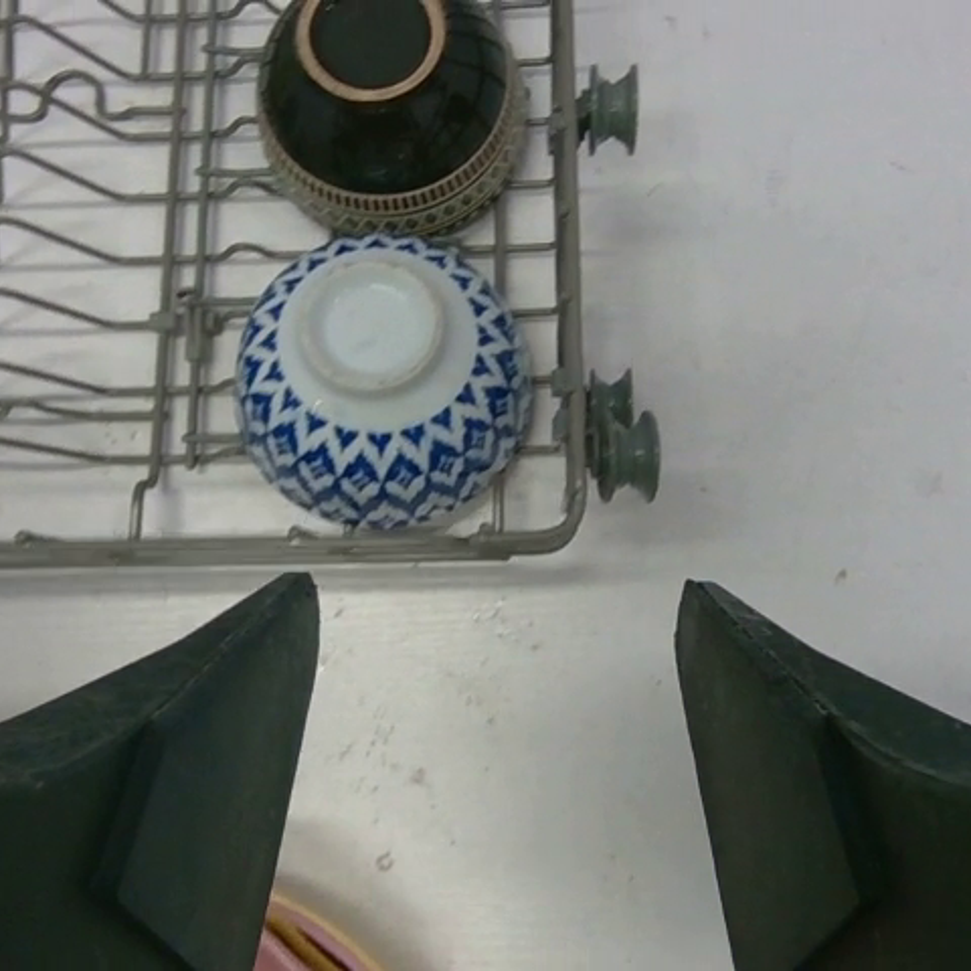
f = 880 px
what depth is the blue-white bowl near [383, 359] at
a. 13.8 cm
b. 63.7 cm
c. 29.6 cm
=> c
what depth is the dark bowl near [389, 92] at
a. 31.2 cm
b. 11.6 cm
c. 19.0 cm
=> a
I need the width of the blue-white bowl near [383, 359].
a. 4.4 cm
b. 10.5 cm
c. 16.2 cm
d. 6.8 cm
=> b
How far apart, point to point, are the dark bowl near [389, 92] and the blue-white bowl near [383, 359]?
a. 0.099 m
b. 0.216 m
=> a
